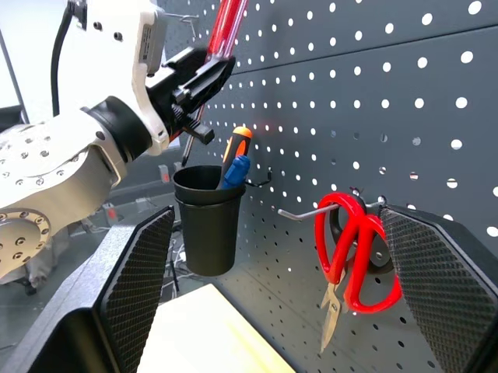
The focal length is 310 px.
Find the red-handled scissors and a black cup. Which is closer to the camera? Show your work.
Red-handled scissors: pixel (362, 225), depth ≈ 22.3 cm
Black cup: pixel (208, 209), depth ≈ 32.2 cm
Comparison: 22.3 < 32.2
Answer: red-handled scissors
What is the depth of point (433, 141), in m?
0.184
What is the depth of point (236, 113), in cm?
38.6
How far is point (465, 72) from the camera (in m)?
0.161
